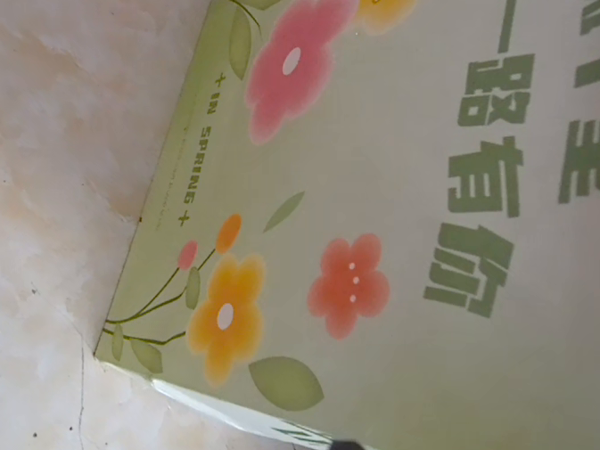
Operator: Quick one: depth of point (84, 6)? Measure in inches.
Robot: Around 11.2in
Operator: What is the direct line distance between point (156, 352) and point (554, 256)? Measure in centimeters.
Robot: Around 15.6cm
